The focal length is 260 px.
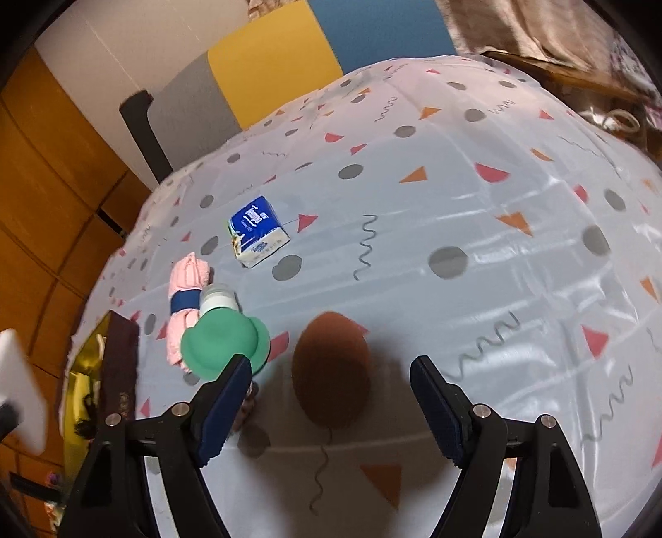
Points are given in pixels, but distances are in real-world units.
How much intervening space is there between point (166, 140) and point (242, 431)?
106.2cm

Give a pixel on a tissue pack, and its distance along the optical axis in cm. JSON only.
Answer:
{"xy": [259, 232], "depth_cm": 23.3}

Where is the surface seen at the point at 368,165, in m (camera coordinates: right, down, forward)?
(0.046, -0.143, 0.268)

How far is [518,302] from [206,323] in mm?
227

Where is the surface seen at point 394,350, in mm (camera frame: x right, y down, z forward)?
(41, 39, 156)

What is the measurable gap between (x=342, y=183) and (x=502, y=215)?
0.565 feet

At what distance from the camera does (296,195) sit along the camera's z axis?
290mm

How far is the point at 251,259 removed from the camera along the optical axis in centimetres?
24.1

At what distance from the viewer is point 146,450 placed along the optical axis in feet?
0.179

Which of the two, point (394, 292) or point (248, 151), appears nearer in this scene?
point (394, 292)

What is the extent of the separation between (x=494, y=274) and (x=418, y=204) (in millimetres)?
94

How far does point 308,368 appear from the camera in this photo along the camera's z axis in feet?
0.559

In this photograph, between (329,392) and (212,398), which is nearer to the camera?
(212,398)

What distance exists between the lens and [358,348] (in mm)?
165

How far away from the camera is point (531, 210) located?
0.157 m

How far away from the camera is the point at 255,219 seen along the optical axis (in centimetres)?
24.5

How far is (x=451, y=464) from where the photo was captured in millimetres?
106

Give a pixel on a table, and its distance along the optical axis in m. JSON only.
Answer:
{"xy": [476, 232], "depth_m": 0.174}

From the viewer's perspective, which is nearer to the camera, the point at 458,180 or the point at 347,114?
the point at 458,180

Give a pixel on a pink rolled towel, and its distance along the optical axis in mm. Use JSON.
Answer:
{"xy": [186, 298], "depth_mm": 214}
